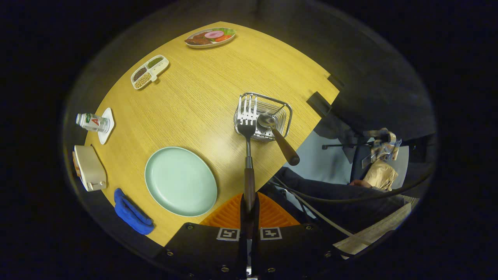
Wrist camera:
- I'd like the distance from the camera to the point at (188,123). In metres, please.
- about 0.285 m
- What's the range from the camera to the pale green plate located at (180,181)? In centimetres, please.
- about 26.5 cm
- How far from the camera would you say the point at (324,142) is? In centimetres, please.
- about 117.5 cm
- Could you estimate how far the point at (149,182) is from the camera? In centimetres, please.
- about 23.5 cm
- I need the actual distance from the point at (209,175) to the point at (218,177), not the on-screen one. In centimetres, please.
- about 2.5 cm
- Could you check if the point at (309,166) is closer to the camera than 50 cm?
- no
